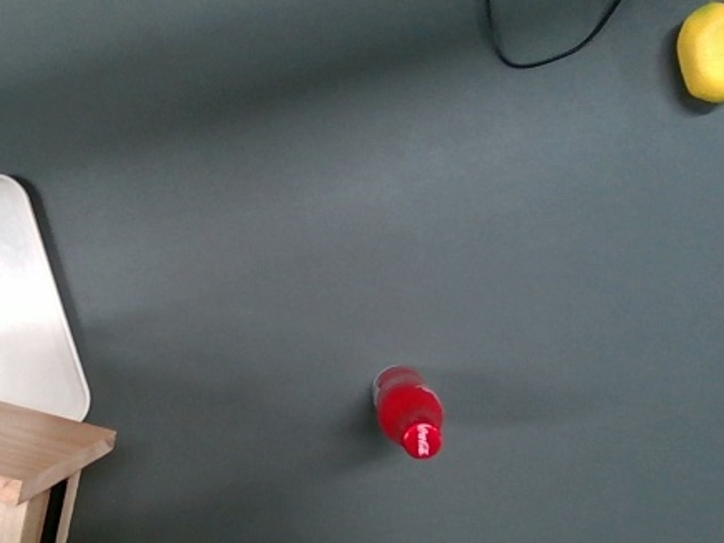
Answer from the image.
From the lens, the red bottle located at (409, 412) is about 476 mm away.
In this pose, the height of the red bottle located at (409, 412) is 187 mm.
